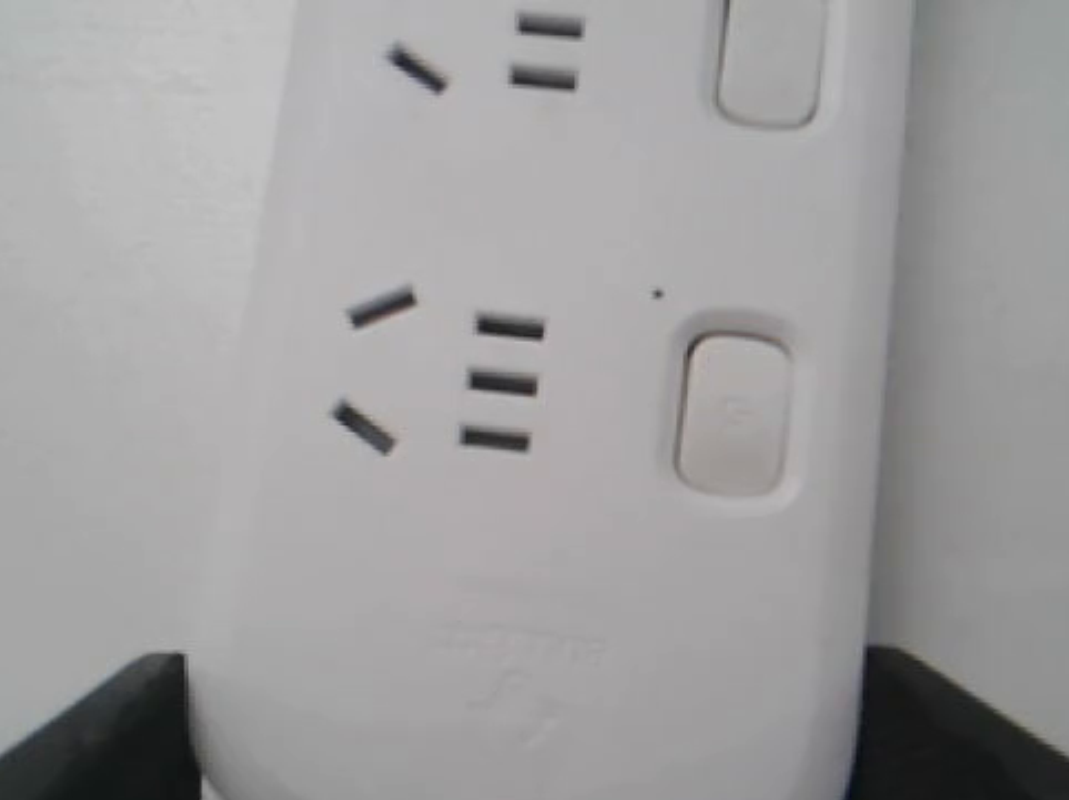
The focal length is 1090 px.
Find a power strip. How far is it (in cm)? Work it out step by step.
Location: (537, 621)
Edges: (241, 403), (877, 453)
Apparent span = √((877 - 241)² + (453 - 403)²) = 638 px
Physical span ≈ 6.5 cm
Distance from the camera = focal length · physical span / apparent span = 1090 · 6.5 / 638 = 11.1 cm
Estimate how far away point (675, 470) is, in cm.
10.8
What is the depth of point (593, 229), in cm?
11.3
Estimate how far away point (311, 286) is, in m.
0.112
